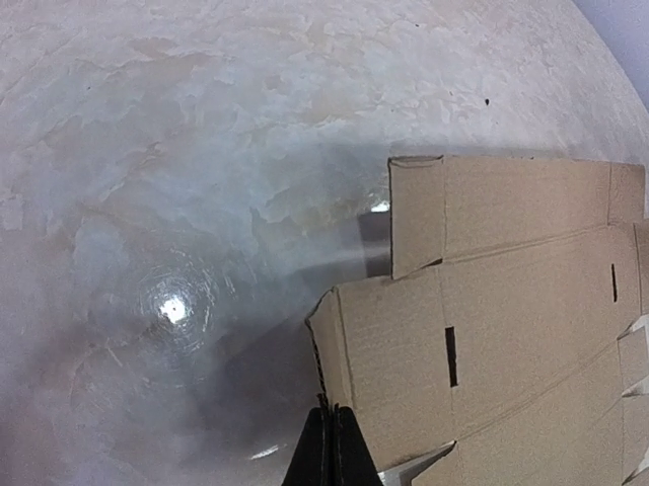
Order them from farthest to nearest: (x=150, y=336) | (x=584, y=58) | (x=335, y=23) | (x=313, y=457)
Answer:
(x=584, y=58), (x=335, y=23), (x=150, y=336), (x=313, y=457)

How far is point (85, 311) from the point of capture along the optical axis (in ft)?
0.398

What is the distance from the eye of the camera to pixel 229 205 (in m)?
0.151

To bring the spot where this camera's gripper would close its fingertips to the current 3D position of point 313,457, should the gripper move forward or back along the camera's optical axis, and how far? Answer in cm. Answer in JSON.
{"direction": "back", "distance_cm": 2.7}

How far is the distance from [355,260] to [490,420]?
107mm

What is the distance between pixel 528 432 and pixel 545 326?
6.1cm

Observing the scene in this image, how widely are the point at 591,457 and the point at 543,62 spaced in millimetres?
349

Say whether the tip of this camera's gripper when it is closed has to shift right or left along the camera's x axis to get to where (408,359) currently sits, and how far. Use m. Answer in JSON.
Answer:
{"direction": "right", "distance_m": 0.034}

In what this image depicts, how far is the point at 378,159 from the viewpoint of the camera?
0.181 metres

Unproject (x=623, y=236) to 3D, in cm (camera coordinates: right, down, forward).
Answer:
(24.0, -0.6, 21.9)

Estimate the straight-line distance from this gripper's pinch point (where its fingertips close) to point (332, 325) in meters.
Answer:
0.049

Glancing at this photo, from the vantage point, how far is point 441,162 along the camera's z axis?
138mm

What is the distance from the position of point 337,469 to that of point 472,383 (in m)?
0.110

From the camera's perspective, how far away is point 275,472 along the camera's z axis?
12.7cm

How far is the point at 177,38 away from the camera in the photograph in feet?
0.543

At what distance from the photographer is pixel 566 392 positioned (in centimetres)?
17.0

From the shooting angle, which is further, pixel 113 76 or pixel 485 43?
pixel 485 43

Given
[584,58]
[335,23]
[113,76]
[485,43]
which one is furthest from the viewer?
[584,58]

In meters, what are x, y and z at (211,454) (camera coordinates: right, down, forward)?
(-0.046, 0.085, 0.122)

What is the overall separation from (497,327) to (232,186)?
143 millimetres

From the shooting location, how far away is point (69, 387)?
0.111 meters

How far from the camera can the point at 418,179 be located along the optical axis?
0.133 meters

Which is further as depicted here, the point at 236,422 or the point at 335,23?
the point at 335,23

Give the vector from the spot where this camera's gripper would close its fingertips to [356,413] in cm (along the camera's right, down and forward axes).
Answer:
(1.2, 2.0, 4.4)

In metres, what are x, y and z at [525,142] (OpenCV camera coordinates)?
(0.147, -0.075, 0.228)

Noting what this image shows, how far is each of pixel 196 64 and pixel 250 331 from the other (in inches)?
5.43

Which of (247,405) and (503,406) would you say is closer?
(247,405)
